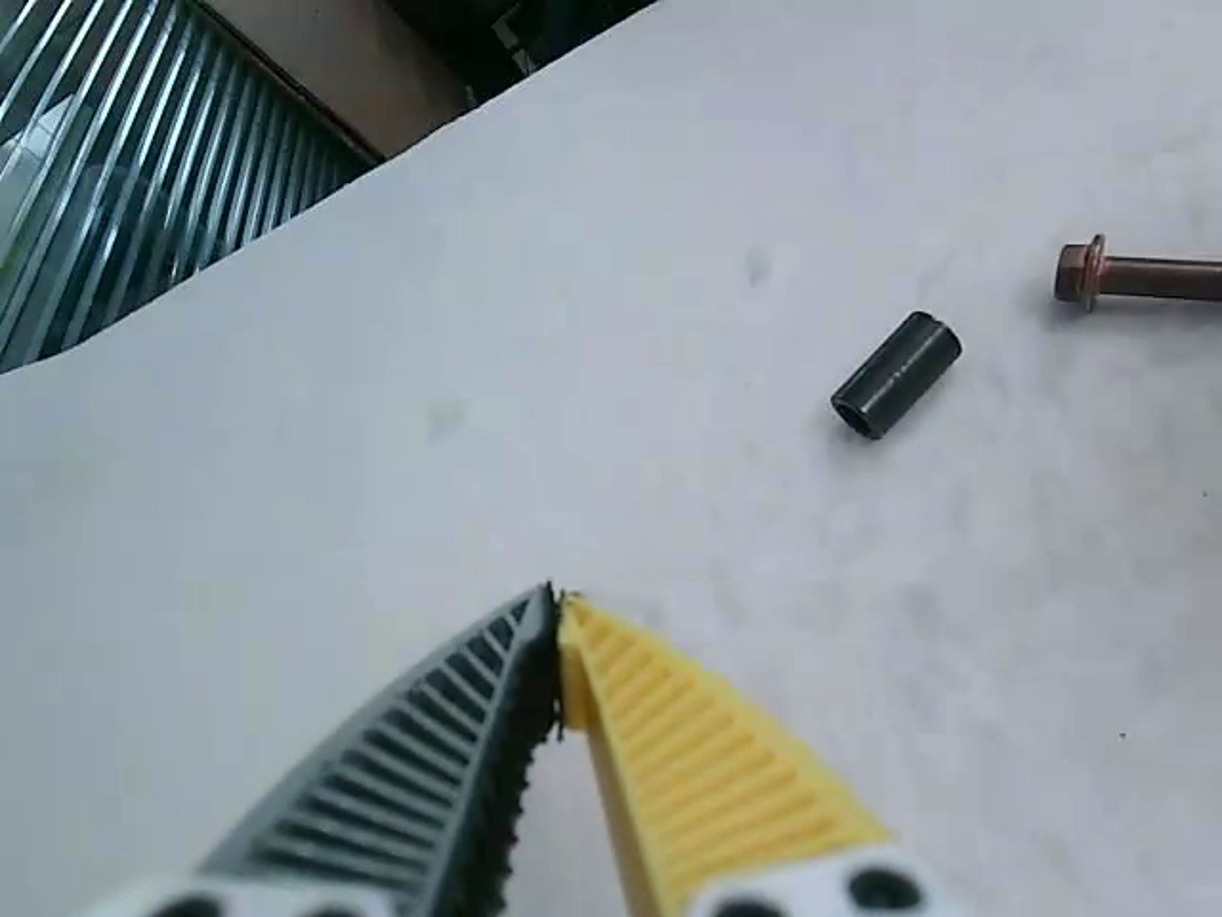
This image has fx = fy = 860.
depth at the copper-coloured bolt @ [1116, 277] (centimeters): 23.9
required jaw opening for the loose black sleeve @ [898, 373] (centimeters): 1.8
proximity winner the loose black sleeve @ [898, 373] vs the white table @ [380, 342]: loose black sleeve
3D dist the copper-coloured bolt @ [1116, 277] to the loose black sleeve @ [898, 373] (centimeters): 6.3
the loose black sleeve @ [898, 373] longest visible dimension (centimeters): 3.9
